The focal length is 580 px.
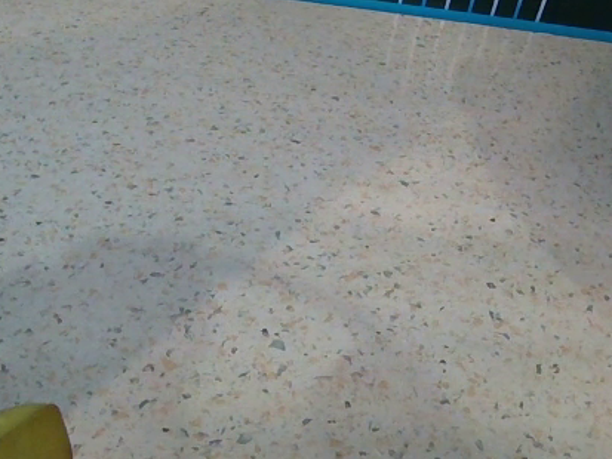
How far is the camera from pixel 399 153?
289 millimetres

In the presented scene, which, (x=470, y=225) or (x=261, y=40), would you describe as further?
(x=261, y=40)

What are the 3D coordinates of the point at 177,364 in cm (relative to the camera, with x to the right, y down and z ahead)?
(-4.2, 4.5, 19.6)

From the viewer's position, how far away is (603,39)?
430 mm

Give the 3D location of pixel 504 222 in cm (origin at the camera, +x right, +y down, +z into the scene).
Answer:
(9.0, -0.3, 25.8)

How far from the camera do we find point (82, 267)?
0.729 feet

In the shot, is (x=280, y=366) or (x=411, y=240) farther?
(x=411, y=240)

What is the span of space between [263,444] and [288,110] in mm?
181

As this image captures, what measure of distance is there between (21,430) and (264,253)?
0.494ft

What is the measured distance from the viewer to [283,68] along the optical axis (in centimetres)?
33.5

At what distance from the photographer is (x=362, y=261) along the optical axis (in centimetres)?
23.5

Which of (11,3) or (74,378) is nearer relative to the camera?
(74,378)

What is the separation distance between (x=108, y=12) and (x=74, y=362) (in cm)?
24.9

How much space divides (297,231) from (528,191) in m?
0.118

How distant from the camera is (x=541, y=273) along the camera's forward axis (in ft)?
0.783

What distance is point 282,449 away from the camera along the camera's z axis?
17.9 cm

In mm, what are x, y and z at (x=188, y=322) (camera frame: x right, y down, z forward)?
(-41, 33, 209)

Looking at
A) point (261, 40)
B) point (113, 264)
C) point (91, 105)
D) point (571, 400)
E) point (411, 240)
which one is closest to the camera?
point (571, 400)

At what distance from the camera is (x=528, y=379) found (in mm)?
202

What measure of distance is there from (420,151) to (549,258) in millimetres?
84

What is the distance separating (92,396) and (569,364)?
0.165 meters

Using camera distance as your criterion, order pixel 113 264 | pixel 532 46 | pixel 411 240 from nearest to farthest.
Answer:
pixel 113 264
pixel 411 240
pixel 532 46

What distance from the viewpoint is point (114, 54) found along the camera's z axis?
329 millimetres
